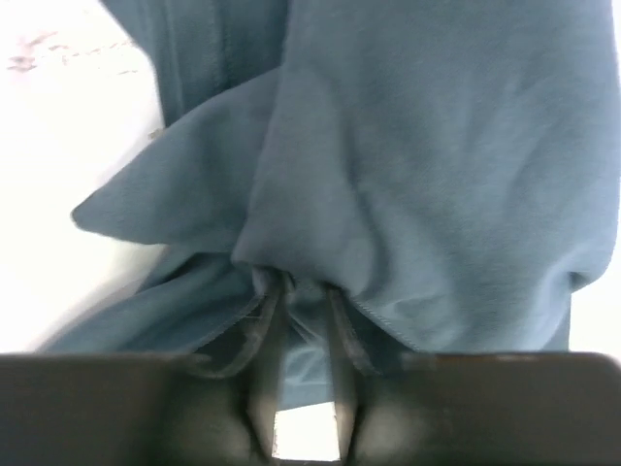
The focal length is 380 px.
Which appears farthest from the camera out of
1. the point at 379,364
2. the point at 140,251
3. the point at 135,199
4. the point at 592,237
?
the point at 140,251

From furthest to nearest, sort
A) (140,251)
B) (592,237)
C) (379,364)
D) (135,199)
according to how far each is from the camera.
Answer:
(140,251)
(135,199)
(592,237)
(379,364)

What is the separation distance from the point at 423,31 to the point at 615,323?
13.62 inches

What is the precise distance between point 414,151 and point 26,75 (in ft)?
0.402

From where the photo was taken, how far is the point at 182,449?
4.6 centimetres

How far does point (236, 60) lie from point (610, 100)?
107mm

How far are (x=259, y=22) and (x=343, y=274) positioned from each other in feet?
0.287

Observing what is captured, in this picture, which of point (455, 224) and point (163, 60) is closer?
point (455, 224)

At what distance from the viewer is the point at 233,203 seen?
0.119 m

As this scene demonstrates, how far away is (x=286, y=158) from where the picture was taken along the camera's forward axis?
0.101m

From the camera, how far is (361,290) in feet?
0.376

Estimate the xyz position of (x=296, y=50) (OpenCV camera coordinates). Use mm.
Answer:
(-3, -44, 90)

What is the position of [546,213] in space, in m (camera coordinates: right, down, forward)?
(0.058, -0.005, 0.092)

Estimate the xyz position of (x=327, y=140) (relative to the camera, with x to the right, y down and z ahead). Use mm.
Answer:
(5, -24, 96)

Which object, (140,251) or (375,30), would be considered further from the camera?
(140,251)

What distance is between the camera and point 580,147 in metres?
0.084

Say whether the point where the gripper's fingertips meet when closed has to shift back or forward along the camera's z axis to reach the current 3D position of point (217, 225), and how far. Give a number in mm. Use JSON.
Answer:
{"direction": "back", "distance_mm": 26}

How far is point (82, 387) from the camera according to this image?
32 millimetres

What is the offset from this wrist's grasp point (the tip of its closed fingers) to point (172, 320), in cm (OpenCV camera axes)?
(-5.2, 1.4, 0.1)

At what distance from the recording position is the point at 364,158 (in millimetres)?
96

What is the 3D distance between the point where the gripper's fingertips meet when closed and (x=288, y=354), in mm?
28

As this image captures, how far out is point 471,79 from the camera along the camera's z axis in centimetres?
8.2

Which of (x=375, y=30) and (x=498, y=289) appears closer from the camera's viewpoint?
(x=375, y=30)

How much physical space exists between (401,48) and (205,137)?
0.199 feet

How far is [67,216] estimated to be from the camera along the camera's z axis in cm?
13.5

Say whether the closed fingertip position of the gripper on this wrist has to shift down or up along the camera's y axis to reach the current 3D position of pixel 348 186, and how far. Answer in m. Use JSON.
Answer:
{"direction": "up", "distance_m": 0.033}
